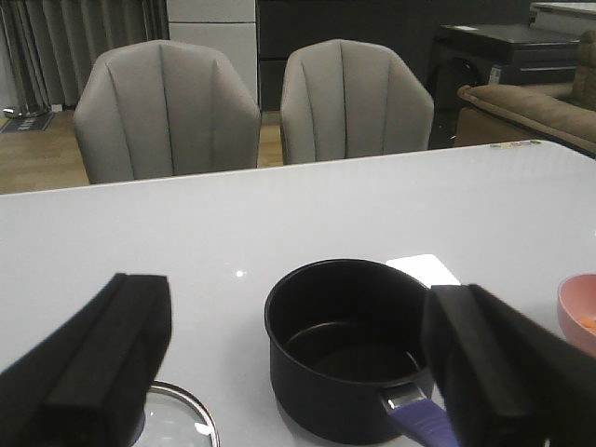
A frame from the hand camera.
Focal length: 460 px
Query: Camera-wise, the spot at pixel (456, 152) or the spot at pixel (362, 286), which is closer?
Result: the spot at pixel (362, 286)
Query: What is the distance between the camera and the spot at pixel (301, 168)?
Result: 934 mm
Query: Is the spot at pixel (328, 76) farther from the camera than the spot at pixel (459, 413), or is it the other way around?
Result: the spot at pixel (328, 76)
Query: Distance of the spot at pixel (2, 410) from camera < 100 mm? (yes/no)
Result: yes
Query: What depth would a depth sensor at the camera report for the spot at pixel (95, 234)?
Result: 697 mm
